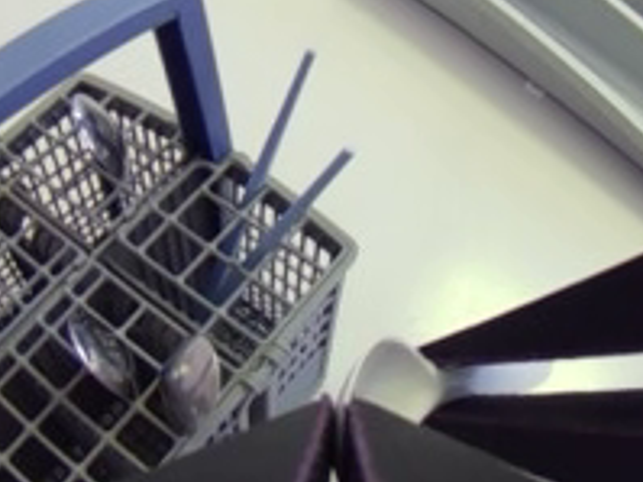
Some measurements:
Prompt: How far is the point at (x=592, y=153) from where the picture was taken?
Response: 453 mm

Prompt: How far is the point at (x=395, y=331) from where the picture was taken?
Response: 377 mm

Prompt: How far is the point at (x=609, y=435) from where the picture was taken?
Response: 117 mm

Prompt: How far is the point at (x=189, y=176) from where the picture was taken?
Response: 273 mm

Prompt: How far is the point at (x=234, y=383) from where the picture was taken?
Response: 231 mm

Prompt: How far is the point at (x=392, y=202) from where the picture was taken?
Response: 422 mm

